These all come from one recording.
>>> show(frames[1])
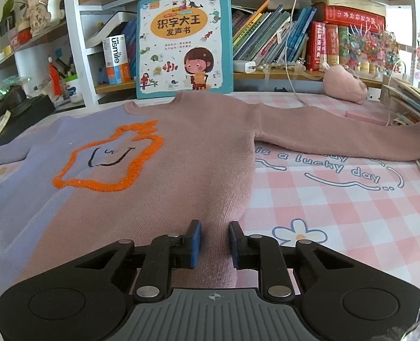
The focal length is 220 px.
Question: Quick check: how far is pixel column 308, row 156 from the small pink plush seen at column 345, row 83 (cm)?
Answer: Roughly 29 centimeters in a straight line.

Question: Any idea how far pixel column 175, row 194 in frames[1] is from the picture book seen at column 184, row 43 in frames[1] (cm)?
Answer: Best guess: 43 centimeters.

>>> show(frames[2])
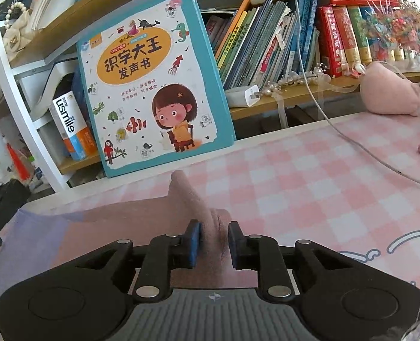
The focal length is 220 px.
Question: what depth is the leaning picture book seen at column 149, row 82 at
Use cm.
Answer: Depth: 33 centimeters.

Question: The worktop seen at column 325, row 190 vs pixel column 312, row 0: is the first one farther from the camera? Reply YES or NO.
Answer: NO

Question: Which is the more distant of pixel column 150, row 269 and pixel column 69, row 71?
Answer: Pixel column 69, row 71 lies farther out.

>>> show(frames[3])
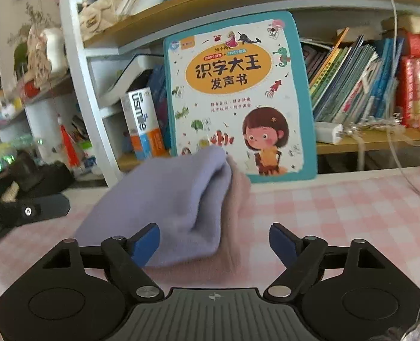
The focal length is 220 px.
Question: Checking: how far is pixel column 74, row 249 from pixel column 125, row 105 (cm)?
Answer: 40 centimeters

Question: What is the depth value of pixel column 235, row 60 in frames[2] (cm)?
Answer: About 36 centimeters from the camera.

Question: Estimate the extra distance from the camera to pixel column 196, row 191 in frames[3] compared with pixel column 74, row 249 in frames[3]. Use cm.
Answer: I'd say 17 centimeters.

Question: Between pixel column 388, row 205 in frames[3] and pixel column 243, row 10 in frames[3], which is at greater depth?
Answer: Pixel column 243, row 10 in frames[3] is the more distant one.

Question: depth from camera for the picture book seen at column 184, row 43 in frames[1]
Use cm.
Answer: 48 centimeters.

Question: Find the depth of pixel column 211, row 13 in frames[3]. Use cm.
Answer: It's roughly 38 centimeters from the lens.

